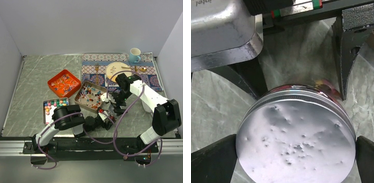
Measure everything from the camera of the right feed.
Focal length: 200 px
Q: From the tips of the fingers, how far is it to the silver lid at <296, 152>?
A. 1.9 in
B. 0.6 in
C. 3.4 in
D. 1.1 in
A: B
